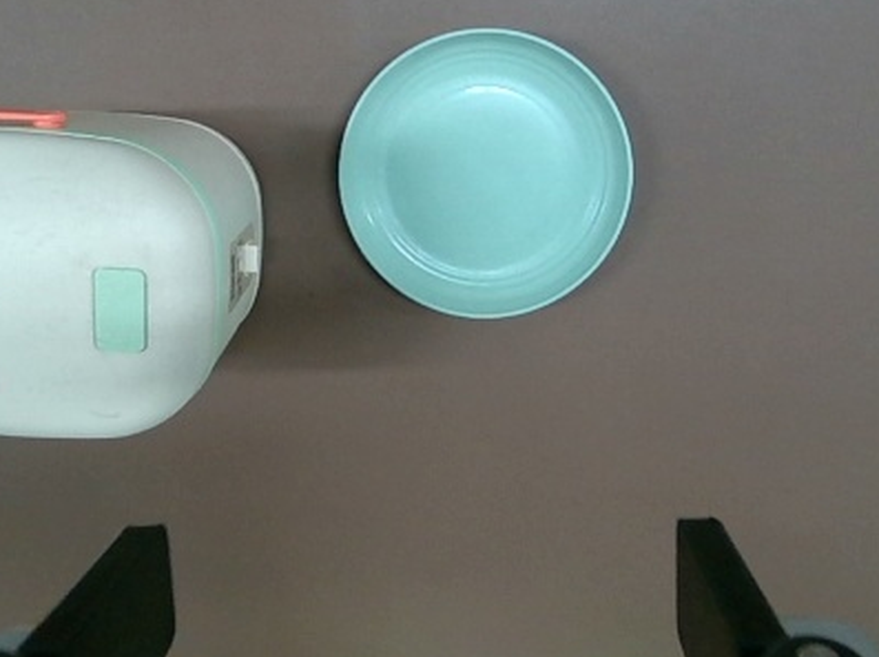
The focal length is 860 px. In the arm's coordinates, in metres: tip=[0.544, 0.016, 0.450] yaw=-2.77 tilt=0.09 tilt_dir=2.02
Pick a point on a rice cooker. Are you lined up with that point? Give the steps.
Rice cooker: pixel (34, 270)
Going straight down, the gripper lands at: (468, 153)
Gap right in the picture ≈ -0.214 m
Gap up in the picture ≈ -0.025 m
Picture right, in the arm's axes = (cos(yaw), sin(yaw)) = (cos(-2.77), sin(-2.77)) = (-0.932, -0.363)
Picture up, in the arm's axes = (-sin(yaw), cos(yaw)) = (0.363, -0.932)
Move = gap right · picture right + gap up · picture up = -0.214 · (-0.932, -0.363) + (-0.025) · (0.363, -0.932) = (0.190, 0.101) m
Goal = tip + move = (0.544, 0.016) + (0.190, 0.101) = (0.734, 0.117) m
Length of the move = √(0.190² + 0.101²) = 0.215 m
Lined up (within 0.02 m)? 0.215 ≥ 0.02, so no
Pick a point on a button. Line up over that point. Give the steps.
Button: pixel (120, 313)
Going straight down, the gripper lands at: (468, 153)
Gap right in the picture ≈ -0.173 m
Gap up in the picture ≈ -0.048 m
Picture right, in the arm's axes = (cos(yaw), sin(yaw)) = (cos(-2.77), sin(-2.77)) = (-0.932, -0.363)
Picture up, in the arm's axes = (-sin(yaw), cos(yaw)) = (0.363, -0.932)
Move = gap right · picture right + gap up · picture up = -0.173 · (-0.932, -0.363) + (-0.048) · (0.363, -0.932) = (0.144, 0.108) m
Goal = tip + move = (0.544, 0.016) + (0.144, 0.108) = (0.688, 0.124) m
Length of the move = √(0.144² + 0.108²) = 0.180 m
Lined up before the move (within 0.02 m)? 0.180 ≥ 0.02, so no
